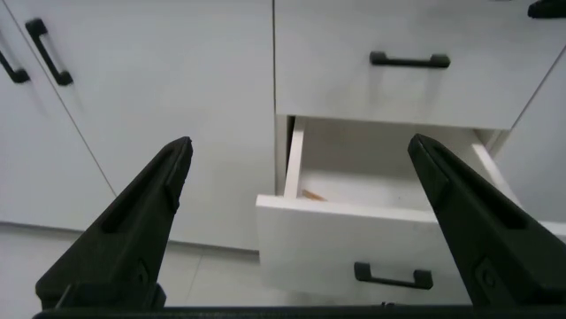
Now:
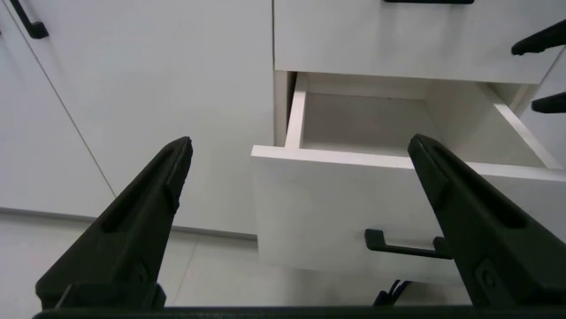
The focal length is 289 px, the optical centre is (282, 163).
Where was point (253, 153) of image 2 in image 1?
[257, 203]
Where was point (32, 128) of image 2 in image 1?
[52, 156]
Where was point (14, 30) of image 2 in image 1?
[42, 77]
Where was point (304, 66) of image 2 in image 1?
[303, 110]
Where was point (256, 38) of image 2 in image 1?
[259, 88]
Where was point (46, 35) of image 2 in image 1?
[70, 81]
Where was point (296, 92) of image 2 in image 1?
[295, 132]
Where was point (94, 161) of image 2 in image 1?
[108, 185]
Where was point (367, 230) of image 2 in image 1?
[356, 263]
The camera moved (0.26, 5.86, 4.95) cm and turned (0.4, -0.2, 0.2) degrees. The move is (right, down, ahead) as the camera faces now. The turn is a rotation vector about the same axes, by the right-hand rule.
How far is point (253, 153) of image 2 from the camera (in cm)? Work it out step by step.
Match in image 1: (257, 203)
Lens distortion: small
Without the rotation = (257, 203) rotated by (-0.4, 0.2, -0.2) degrees = (258, 205)
Parallax in y = 205 - 153 = 52 px
Pixels from centre = 205 - 163 = 42 px
Depth = (focal length * move down - pixels from centre * move ahead) / parallax = (289 * 5.86 - 42 * 4.95) / 52 = (1693.54 - 207.9) / 52 = 1485.64 / 52 = 28.6 cm
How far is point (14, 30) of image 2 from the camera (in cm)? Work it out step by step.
Match in image 1: (42, 77)
Lens distortion: small
Without the rotation = (42, 77) rotated by (-0.4, 0.2, -0.2) degrees = (44, 80)
Parallax in y = 80 - 30 = 50 px
Pixels from centre = 80 - 163 = -83 px
Depth = (focal length * move down - pixels from centre * move ahead) / parallax = (289 * 5.86 - (-83) * 4.95) / 50 = (1693.54 - (-410.85)) / 50 = 2104.39 / 50 = 42.1 cm
